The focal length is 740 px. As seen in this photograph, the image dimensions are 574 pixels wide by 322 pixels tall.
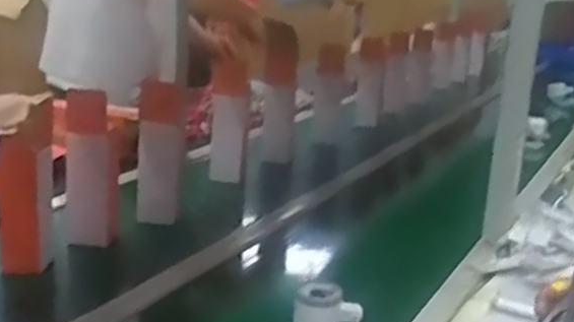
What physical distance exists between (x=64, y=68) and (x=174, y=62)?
50.0cm

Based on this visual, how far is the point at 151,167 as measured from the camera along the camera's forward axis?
1.192m

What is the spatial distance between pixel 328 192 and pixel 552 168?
649mm

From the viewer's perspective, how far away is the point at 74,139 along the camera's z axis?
3.505ft

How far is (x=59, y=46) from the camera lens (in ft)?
6.071

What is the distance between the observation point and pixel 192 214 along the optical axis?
1.528 m

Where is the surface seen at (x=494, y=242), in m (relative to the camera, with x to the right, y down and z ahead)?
(0.336, 0.132, 1.190)

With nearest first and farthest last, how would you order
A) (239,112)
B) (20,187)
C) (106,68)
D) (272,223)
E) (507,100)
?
(20,187) < (507,100) < (239,112) < (272,223) < (106,68)

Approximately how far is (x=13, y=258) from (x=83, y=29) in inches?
36.47

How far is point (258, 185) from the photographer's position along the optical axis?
1.637m

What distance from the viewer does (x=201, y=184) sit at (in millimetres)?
1507

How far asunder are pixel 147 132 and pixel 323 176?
1.962 ft

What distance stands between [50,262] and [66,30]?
0.929 metres

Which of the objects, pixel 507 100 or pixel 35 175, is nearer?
pixel 35 175

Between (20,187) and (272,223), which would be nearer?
(20,187)

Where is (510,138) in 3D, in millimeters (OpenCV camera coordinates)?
(355, -35, 1160)

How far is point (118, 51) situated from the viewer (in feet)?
5.917

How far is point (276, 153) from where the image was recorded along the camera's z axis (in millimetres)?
1629

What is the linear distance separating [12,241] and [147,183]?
267mm

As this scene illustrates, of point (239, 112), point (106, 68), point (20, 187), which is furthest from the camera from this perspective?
point (106, 68)

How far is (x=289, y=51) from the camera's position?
155.8 cm

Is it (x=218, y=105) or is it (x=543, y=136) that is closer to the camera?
(x=218, y=105)

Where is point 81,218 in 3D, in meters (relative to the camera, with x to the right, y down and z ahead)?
(-0.305, 0.086, 1.104)
